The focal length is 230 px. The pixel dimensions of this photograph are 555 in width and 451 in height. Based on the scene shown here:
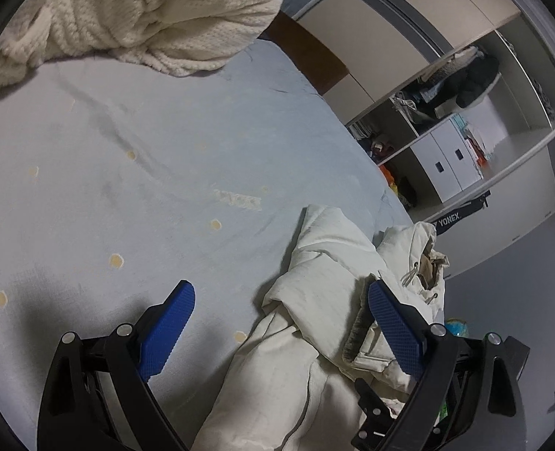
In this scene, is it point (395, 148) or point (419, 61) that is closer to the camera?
point (419, 61)

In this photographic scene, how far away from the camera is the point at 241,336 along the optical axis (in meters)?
0.199

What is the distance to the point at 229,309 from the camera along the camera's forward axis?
0.206m

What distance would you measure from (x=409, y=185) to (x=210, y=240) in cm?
208.3

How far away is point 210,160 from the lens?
0.291 meters

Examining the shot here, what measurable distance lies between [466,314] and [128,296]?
240.6cm

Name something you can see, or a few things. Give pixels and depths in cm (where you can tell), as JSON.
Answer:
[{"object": "Yonex bag", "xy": [456, 220], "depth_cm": 165.5}, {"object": "cream knitted blanket", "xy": [135, 21]}]

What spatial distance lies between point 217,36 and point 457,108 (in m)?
1.622

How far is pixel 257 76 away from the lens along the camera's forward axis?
59.3cm

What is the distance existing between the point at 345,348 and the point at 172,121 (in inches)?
14.09

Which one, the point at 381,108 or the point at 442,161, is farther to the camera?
the point at 381,108

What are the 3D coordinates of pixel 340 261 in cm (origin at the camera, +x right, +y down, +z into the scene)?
(7.7, 4.5, 26.9)

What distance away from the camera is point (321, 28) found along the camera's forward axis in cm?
115.1

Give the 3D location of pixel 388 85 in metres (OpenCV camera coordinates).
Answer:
(0.724, -0.919, 1.160)

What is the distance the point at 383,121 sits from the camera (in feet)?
5.260

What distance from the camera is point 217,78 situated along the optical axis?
439mm

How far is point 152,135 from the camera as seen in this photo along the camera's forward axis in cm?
24.1

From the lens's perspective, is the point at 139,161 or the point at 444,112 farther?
the point at 444,112
